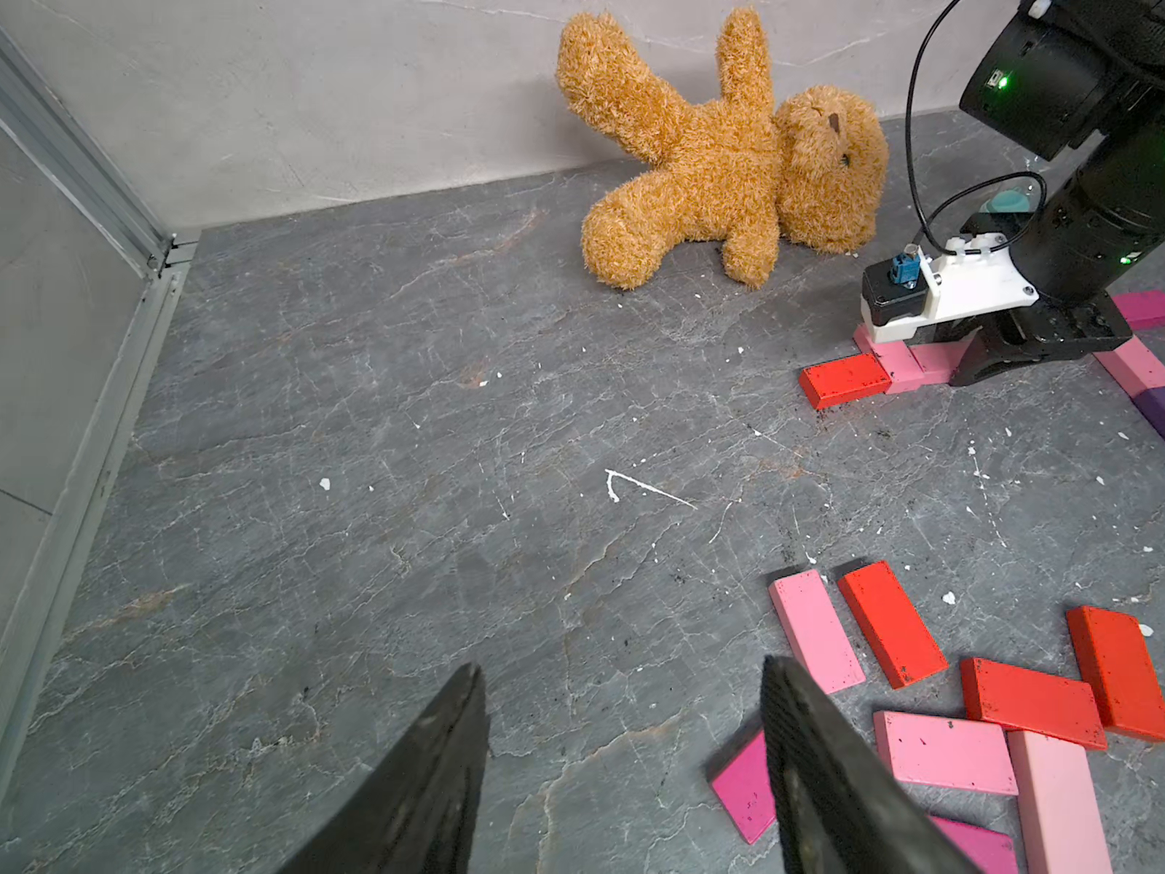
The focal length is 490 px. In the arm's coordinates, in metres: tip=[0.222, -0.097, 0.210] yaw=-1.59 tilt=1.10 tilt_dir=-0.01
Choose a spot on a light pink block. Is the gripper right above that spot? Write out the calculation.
Light pink block: at (813, 629)
Where the gripper would land: (631, 758)
Offset right in the picture ≈ 0.103 m
Offset up in the picture ≈ 0.055 m
Picture right, in the arm's axes = (cos(yaw), sin(yaw)) = (cos(-1.59), sin(-1.59)) = (-0.019, -1.000)
Picture up, in the arm's axes = (-sin(yaw), cos(yaw)) = (1.000, -0.019)
Move = offset right · picture right + offset up · picture up = 0.103 · (-0.019, -1.000) + 0.055 · (1.000, -0.019) = (0.053, -0.104) m
Goal = tip + move = (0.222, -0.097) + (0.053, -0.104) = (0.275, -0.201) m
Distance to move = √(0.053² + (-0.104)²) = 0.117 m
Lined up (within 0.02 m)? 0.117 ≥ 0.02, so no
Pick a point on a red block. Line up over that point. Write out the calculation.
Red block: at (1013, 696)
Where the gripper would land: (631, 758)
Offset right in the picture ≈ 0.199 m
Offset up in the picture ≈ 0.023 m
Picture right, in the arm's axes = (cos(yaw), sin(yaw)) = (cos(-1.59), sin(-1.59)) = (-0.019, -1.000)
Picture up, in the arm's axes = (-sin(yaw), cos(yaw)) = (1.000, -0.019)
Move = offset right · picture right + offset up · picture up = 0.199 · (-0.019, -1.000) + 0.023 · (1.000, -0.019) = (0.019, -0.199) m
Goal = tip + move = (0.222, -0.097) + (0.019, -0.199) = (0.241, -0.296) m
Distance to move = √(0.019² + (-0.199)²) = 0.200 m
Lined up before moving (within 0.02 m)? 0.200 ≥ 0.02, so no
